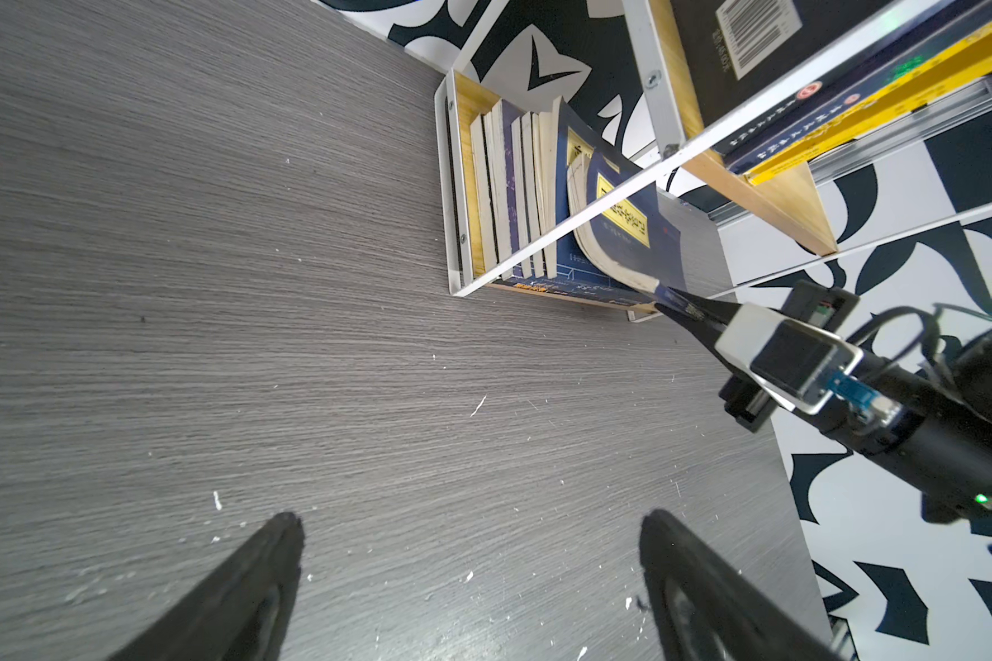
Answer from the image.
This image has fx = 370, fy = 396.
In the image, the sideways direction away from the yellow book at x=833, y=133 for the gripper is left.
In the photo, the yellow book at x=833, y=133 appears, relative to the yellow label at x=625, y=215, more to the right.
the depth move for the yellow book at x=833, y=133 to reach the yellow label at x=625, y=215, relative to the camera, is farther
